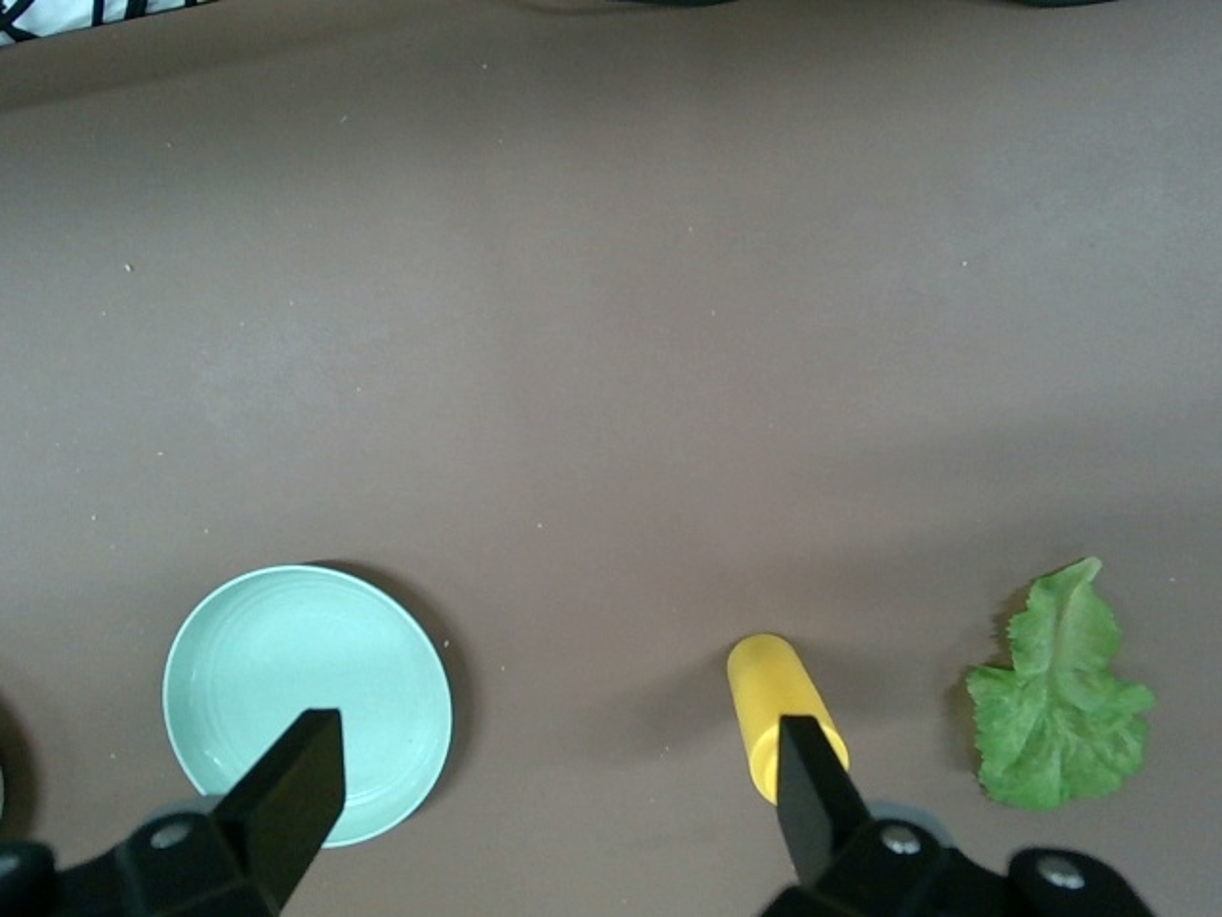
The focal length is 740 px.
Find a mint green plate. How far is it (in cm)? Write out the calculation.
Pixel: (287, 640)
Edges: (174, 640), (444, 756)
Apparent size = √((444 − 174)² + (756 − 640)²) = 294 px
Actual size ≈ 19.8 cm
Distance from the camera = focal length × actual size / apparent size = 740 × 19.8 / 294 = 49.8 cm
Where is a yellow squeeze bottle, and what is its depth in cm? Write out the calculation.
Pixel: (770, 682)
Edges: (741, 729), (817, 693)
Apparent size = √((817 − 741)² + (729 − 693)²) = 84 px
Actual size ≈ 4.8 cm
Distance from the camera = focal length × actual size / apparent size = 740 × 4.8 / 84 = 42.3 cm
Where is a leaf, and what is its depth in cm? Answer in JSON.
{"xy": [1062, 726], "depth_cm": 47.9}
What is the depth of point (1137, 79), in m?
0.442
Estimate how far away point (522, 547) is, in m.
0.497
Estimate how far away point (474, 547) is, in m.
0.499
